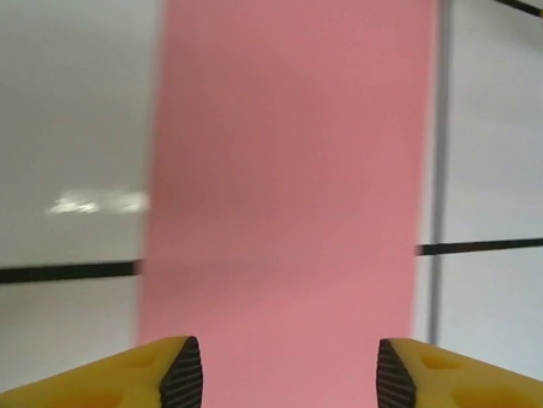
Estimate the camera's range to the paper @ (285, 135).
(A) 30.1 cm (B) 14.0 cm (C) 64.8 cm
(B)
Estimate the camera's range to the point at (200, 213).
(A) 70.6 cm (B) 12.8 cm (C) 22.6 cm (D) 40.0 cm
(B)
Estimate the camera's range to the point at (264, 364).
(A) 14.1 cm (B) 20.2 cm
(A)
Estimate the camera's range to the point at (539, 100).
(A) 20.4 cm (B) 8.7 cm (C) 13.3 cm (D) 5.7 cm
(A)
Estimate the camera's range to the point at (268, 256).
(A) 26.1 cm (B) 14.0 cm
(B)
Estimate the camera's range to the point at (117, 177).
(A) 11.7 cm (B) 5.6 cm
(A)
